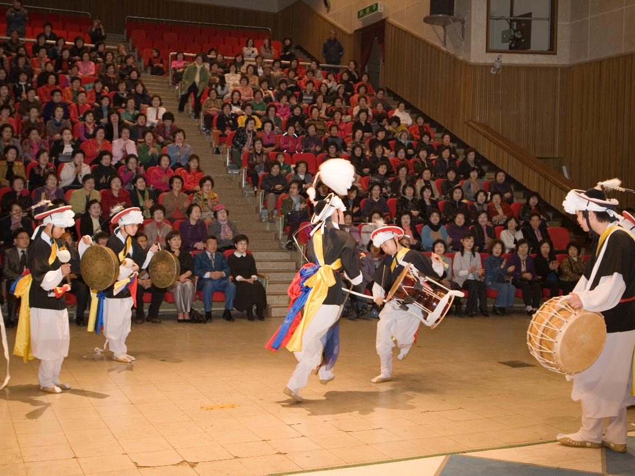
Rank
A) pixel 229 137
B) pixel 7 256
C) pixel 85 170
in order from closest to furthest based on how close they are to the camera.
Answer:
pixel 7 256 → pixel 85 170 → pixel 229 137

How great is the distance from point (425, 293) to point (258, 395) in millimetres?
1822

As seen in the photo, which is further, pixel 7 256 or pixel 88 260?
pixel 7 256

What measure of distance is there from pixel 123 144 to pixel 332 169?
7447 millimetres

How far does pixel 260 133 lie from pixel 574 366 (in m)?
10.2

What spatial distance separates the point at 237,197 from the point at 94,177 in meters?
2.73

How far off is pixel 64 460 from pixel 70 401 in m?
1.53

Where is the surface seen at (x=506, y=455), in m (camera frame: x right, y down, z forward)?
(1.27, 1.46, 4.85)

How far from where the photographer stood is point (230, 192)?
13540mm

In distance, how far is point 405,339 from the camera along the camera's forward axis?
282 inches

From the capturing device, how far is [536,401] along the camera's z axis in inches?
250

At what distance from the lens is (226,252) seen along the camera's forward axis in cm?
1120

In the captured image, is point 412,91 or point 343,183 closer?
point 343,183

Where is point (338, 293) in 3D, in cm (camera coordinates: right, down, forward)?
(18, 47, 618)

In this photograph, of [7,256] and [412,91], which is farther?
[412,91]

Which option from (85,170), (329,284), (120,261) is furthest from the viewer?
(85,170)

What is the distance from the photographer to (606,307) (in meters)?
4.81

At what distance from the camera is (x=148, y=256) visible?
794 cm

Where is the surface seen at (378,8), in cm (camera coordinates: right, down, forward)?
(160, -596, 1874)

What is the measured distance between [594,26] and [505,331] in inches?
329

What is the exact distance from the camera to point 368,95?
17.2 metres

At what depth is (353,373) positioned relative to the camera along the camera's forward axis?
736cm

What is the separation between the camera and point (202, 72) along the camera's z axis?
15661 millimetres
